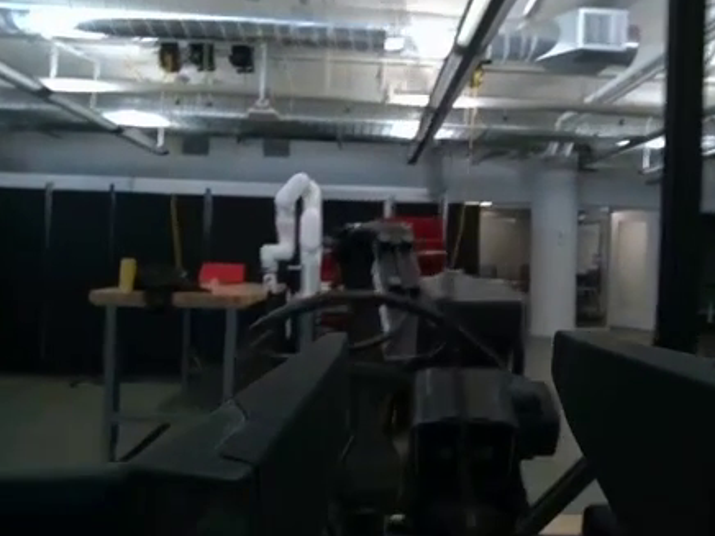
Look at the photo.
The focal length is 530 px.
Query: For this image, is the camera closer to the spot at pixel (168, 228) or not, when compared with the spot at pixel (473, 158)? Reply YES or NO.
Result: YES
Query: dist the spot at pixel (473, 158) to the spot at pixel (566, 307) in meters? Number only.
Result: 1.76
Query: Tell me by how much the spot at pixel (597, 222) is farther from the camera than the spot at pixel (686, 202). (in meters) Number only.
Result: 4.49
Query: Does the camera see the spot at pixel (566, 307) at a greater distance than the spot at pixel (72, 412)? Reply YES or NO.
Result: YES
